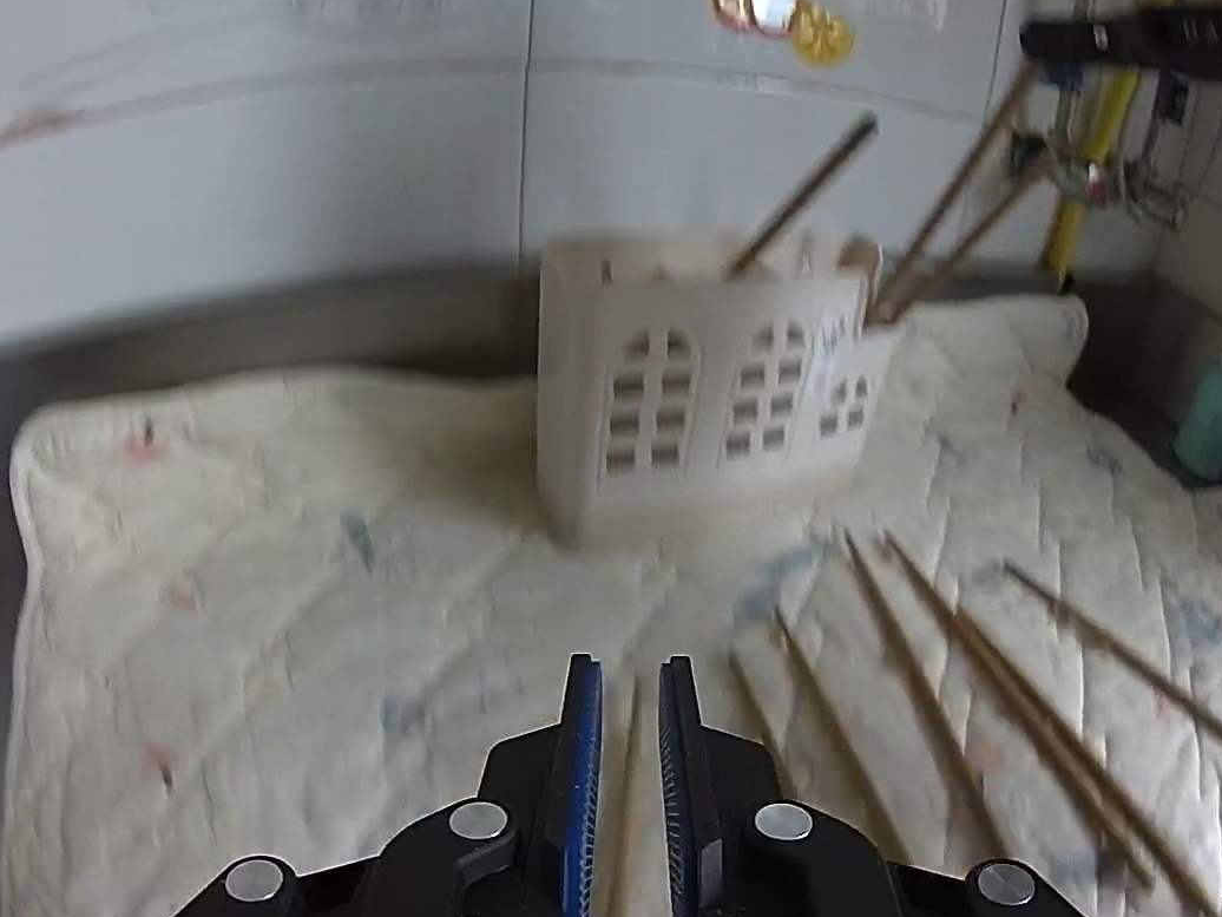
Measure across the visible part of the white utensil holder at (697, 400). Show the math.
Physical size ≈ 15.2 cm
Edges: (714, 235), (718, 525)
Size in pixels = √((718 - 714)² + (525 - 235)²) = 290 px
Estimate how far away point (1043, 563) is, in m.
0.386
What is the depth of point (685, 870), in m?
0.074
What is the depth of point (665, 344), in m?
0.308
